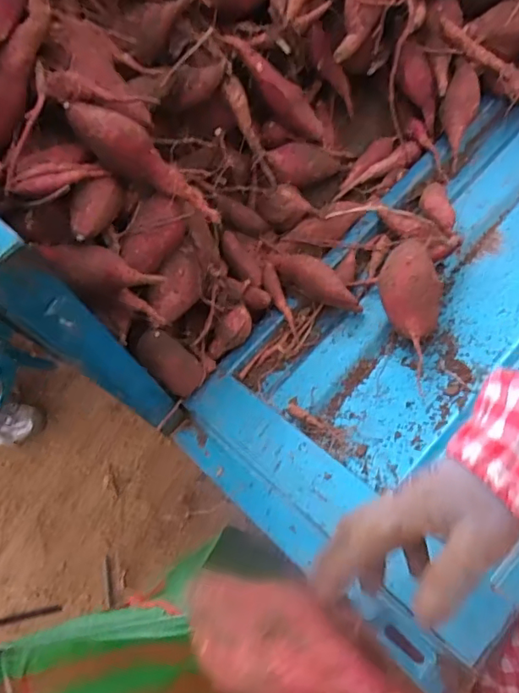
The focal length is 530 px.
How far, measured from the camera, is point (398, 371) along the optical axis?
0.617 meters

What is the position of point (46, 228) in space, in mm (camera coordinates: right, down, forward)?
(-224, -125, 566)

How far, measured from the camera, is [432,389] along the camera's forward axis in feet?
1.941

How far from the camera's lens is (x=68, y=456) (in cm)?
130.3

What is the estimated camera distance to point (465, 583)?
11.43 inches

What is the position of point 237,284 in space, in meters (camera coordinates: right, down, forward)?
(-0.028, -0.080, 0.690)

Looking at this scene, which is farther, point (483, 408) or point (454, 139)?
point (454, 139)

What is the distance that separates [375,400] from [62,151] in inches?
16.96

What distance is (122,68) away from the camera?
598mm

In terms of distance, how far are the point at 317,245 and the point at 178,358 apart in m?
0.247

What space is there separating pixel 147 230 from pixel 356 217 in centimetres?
29.5

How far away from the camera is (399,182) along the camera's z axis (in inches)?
30.66

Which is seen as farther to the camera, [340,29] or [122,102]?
[340,29]

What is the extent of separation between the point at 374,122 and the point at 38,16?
1.730 feet

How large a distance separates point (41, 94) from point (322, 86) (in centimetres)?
45.1

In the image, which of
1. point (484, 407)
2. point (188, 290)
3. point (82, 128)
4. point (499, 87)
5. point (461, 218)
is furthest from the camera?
point (499, 87)

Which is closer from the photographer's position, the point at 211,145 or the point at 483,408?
the point at 483,408

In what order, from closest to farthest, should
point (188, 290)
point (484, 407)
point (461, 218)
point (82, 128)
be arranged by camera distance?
point (484, 407), point (82, 128), point (188, 290), point (461, 218)

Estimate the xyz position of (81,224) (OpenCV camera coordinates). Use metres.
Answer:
(-0.177, -0.121, 0.535)

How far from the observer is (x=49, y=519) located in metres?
1.234

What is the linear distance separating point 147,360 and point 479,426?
39.0 cm

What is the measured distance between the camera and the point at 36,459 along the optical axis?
1.310 meters

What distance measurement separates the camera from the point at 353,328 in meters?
0.661
